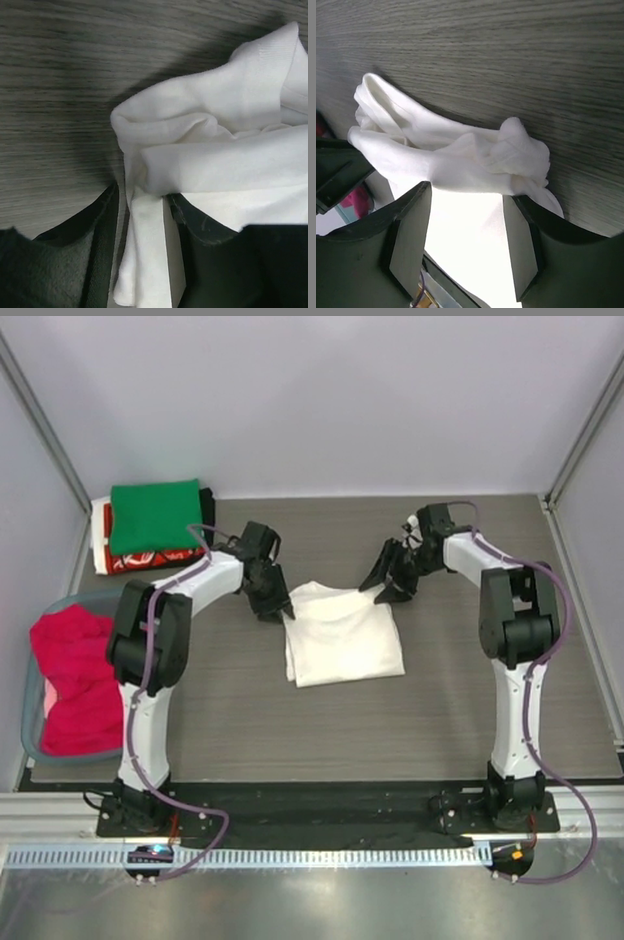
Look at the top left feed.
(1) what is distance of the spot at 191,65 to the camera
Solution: 122 millimeters.
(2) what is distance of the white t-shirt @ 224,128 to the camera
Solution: 134 millimeters.
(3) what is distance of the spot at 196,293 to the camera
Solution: 63 millimeters.
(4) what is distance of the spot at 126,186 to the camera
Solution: 145 millimeters.
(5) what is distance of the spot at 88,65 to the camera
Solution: 103 millimeters.
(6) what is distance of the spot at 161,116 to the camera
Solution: 126 millimeters.
